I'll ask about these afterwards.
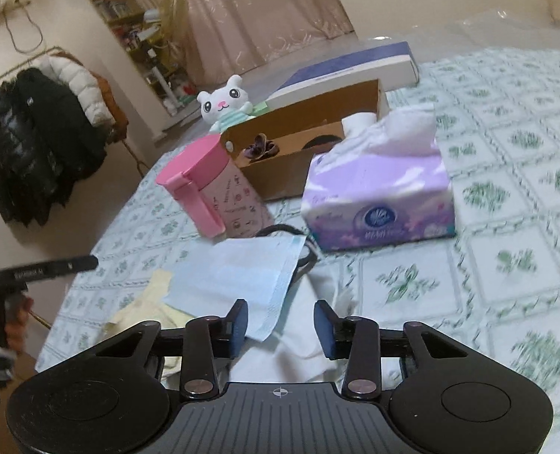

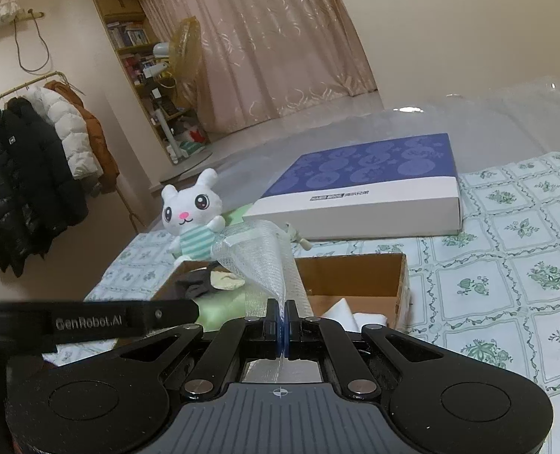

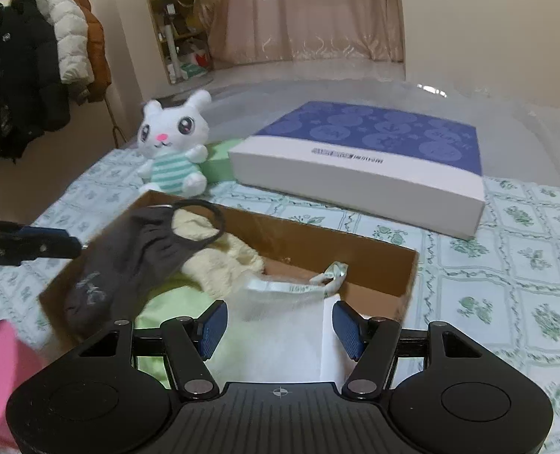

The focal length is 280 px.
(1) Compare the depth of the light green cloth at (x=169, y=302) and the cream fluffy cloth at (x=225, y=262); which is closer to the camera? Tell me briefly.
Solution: Going with the light green cloth.
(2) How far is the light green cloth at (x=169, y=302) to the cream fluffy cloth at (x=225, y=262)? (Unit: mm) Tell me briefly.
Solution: approx 62 mm
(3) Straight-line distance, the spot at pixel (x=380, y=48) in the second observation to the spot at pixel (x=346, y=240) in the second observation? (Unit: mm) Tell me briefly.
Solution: About 937 mm, straight-line.
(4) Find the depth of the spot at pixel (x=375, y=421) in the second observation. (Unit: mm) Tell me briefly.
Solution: Around 47 mm.
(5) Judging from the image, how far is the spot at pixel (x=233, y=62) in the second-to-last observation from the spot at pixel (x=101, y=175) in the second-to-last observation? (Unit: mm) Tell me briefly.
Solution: roughly 1315 mm
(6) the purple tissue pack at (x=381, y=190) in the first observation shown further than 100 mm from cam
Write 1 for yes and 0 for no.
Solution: 1
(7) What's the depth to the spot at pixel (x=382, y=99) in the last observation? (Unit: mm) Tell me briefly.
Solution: The spot at pixel (x=382, y=99) in the last observation sits about 698 mm away.
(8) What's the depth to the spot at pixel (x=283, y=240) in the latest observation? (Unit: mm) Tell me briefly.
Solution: 269 mm from the camera.
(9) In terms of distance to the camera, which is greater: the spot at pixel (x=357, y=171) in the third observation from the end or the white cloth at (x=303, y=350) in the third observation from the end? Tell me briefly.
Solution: The spot at pixel (x=357, y=171) in the third observation from the end, by depth.
